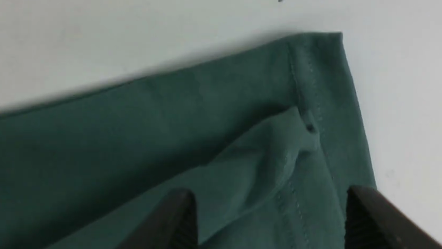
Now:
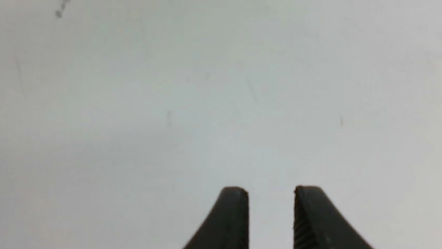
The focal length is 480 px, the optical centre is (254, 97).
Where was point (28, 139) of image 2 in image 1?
out of view
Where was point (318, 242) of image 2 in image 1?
on the gripper
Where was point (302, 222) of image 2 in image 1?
on the gripper
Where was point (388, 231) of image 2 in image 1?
out of view
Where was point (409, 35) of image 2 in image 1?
out of view
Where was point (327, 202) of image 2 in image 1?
on the gripper
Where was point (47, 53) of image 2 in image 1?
out of view
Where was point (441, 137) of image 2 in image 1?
out of view
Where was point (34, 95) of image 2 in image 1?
out of view
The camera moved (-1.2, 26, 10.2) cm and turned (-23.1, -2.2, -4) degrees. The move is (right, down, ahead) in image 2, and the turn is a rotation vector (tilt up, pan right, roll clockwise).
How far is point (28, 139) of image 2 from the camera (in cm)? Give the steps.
Same point in image 1: out of view, so can't triangulate
Depth: about 22.8 cm
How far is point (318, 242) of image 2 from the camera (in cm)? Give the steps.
Same point in image 1: it moves with the camera, so can't triangulate
Depth: about 8.7 cm
